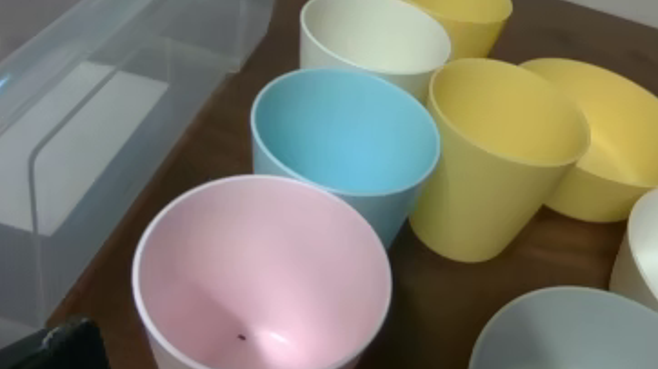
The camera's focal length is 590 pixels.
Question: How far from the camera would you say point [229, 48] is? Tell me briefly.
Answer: Point [229, 48] is at a depth of 13.6 inches.

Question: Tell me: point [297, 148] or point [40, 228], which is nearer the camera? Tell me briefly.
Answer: For point [297, 148] versus point [40, 228], closer to the camera is point [40, 228].

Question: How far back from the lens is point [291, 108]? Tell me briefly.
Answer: From the viewpoint of this photo, point [291, 108] is 10.0 inches away.

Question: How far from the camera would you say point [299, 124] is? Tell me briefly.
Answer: Point [299, 124] lies at roughly 10.3 inches from the camera.

